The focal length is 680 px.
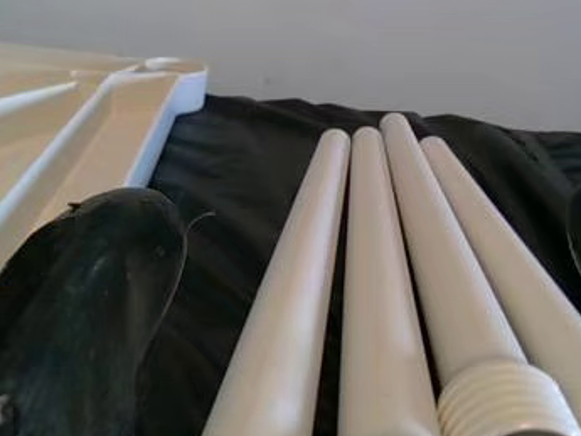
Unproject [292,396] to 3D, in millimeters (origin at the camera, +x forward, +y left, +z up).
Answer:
(233, -1, -58)

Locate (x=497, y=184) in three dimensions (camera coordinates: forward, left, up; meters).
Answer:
(0.492, -0.151, 0.025)

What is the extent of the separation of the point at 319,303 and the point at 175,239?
188mm

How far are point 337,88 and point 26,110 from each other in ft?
1.049

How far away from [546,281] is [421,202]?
8.3 centimetres

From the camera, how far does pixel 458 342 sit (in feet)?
0.856

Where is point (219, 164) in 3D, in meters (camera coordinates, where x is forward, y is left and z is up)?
(0.487, 0.050, 0.039)

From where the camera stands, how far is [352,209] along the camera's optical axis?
0.375 m

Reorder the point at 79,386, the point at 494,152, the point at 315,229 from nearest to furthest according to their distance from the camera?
the point at 79,386 < the point at 315,229 < the point at 494,152

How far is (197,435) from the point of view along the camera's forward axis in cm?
24.8

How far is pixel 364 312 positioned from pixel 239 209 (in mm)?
165

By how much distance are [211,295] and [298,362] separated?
9.2 cm

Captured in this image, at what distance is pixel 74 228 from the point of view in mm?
81

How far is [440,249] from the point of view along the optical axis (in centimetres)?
31.6

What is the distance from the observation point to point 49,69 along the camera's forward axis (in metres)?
0.540

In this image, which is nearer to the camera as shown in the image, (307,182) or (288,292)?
(288,292)

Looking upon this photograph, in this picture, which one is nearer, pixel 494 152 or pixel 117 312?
pixel 117 312

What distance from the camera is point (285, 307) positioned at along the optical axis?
0.274 metres

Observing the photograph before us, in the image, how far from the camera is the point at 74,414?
0.070m

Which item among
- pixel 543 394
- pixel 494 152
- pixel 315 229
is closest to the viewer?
pixel 543 394

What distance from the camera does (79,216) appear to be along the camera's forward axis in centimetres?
8.5

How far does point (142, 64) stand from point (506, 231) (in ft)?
1.154

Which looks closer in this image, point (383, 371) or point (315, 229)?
point (383, 371)
